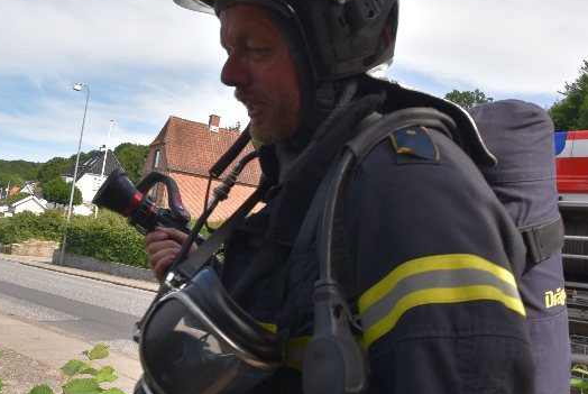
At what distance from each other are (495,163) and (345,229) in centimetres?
43

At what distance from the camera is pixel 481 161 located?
1362mm

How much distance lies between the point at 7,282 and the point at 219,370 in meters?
21.2

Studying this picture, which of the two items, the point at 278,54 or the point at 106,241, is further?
the point at 106,241

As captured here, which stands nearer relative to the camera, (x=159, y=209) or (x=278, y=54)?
(x=278, y=54)

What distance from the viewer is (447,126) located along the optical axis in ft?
4.17

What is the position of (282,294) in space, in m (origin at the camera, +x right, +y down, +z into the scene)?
(-0.02, 0.18, 1.25)

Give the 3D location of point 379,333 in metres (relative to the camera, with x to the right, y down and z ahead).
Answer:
(0.13, 0.21, 1.01)

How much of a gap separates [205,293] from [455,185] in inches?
18.5

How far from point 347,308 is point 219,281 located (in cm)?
26

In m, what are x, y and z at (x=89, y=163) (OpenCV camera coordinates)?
(-24.48, -4.02, 79.78)

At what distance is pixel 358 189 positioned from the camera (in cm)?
111

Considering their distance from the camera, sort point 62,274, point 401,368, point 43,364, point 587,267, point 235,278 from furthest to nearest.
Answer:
point 62,274 > point 43,364 > point 587,267 > point 235,278 > point 401,368

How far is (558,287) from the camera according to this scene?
1395 mm

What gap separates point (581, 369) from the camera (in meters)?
2.48

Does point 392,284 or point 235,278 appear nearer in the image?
point 392,284

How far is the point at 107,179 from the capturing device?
1930 millimetres

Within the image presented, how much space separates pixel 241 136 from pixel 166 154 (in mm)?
44015

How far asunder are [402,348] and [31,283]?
71.5 ft

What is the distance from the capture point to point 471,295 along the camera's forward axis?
95 centimetres

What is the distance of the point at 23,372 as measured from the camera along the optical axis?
22.7 ft

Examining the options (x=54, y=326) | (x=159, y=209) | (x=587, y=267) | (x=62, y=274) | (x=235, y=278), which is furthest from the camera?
(x=62, y=274)

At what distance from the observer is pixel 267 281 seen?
1293 mm
